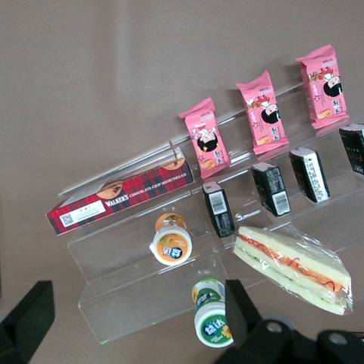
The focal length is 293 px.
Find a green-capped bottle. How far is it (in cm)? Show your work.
Pixel: (212, 318)
Endpoints: (204, 279), (216, 347)
Span in the image = √((216 − 204)² + (347 − 279)²) = 69 px
Real span ≈ 9.0 cm
Depth = focal length × real span / span in the image = 293 × 9.0 / 69 = 38.2 cm
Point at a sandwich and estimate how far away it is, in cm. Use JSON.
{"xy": [291, 261], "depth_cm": 36.4}
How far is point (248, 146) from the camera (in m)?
0.55
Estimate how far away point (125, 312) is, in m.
0.46
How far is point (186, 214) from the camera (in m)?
0.54
